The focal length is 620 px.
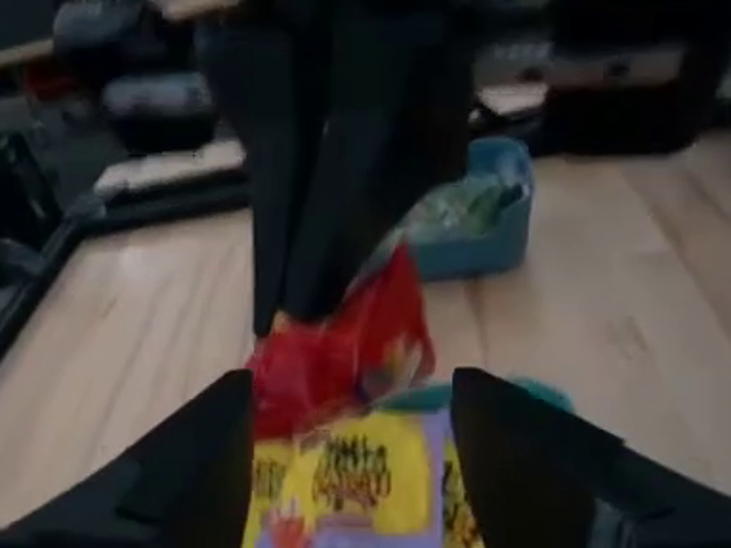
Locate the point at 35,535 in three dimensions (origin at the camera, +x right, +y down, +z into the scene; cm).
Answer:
(-1.9, 1.5, 3.4)

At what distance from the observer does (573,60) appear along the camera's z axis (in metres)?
0.161

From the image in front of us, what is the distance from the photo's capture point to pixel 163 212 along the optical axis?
623 mm

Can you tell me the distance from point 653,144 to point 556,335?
0.236 metres

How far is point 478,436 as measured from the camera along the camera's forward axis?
9.4 centimetres

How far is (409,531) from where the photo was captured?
0.808 feet

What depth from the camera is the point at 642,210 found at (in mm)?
489

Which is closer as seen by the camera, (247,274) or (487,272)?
(487,272)

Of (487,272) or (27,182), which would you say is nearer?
(487,272)

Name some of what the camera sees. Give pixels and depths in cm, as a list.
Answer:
- packet (340, 354): 13.8 cm

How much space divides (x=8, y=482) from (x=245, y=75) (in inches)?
13.78

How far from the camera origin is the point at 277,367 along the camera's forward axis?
0.137m

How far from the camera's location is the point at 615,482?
0.068 metres

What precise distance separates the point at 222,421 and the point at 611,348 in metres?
0.344

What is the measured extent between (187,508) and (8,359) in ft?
1.676

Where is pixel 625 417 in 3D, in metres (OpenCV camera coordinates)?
(0.136, 0.076, 0.343)

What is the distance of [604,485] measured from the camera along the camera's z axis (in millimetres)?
67

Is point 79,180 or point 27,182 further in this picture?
point 79,180
